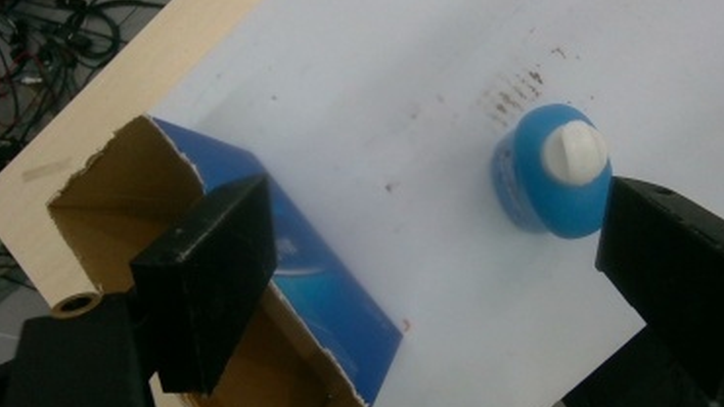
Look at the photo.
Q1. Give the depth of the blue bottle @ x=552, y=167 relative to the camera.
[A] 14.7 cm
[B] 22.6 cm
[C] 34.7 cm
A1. [B]

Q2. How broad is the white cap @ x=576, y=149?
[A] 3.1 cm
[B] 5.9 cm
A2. [A]

